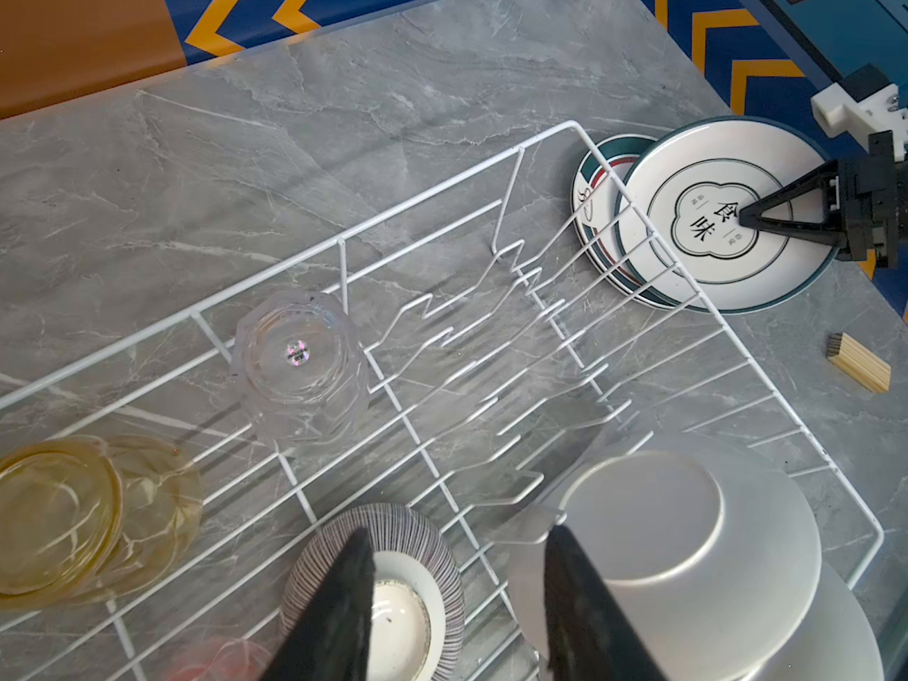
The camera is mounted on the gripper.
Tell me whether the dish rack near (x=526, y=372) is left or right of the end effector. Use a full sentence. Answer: The dish rack near (x=526, y=372) lies to the gripper's right.
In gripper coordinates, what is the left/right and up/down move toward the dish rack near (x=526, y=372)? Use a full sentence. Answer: The sideways and vertical offset from the gripper's axis to the dish rack near (x=526, y=372) is 5.9 centimetres to the right and 15.0 centimetres down.
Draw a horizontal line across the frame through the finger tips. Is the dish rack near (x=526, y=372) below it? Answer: No.
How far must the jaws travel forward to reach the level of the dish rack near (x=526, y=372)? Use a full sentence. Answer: Along where the gripper points, the separation between its tips and the dish rack near (x=526, y=372) is 26.3 centimetres.
